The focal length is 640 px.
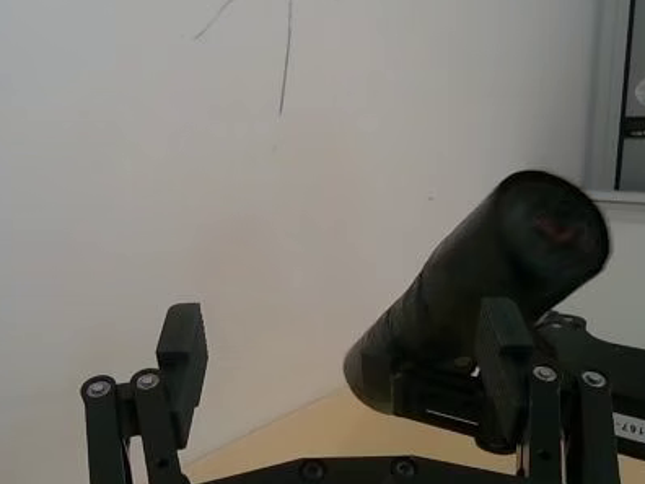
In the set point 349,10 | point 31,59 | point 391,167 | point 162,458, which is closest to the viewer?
point 162,458

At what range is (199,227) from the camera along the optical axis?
39.5 centimetres

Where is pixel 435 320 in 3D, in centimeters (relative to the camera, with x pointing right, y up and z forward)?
(4.7, -3.3, 26.6)

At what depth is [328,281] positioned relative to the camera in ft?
1.674

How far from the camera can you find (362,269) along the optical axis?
54.5 centimetres

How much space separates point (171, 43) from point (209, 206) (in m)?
0.099

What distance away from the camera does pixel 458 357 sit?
0.284 m

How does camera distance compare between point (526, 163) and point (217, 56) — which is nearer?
point (217, 56)

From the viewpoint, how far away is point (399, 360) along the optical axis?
1.030 ft

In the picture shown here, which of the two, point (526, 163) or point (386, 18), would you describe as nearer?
point (386, 18)

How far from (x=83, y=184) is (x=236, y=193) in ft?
0.352

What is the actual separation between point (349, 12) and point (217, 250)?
0.659 feet

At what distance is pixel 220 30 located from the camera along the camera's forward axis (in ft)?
1.232

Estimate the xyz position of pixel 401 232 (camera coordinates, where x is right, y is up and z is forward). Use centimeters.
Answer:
(7.2, 0.9, 58.4)

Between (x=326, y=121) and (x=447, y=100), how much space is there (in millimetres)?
185

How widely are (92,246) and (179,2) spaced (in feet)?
0.462

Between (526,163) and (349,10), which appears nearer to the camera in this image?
(349,10)

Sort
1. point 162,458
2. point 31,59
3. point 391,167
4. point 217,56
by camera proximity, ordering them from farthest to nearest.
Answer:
point 391,167, point 217,56, point 31,59, point 162,458

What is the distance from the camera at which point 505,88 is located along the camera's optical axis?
0.711 m

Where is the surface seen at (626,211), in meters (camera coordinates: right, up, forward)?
(0.372, 0.038, 0.782)

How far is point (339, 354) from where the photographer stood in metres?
0.546

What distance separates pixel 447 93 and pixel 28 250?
1.369 ft

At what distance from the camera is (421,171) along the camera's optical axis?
59.4cm
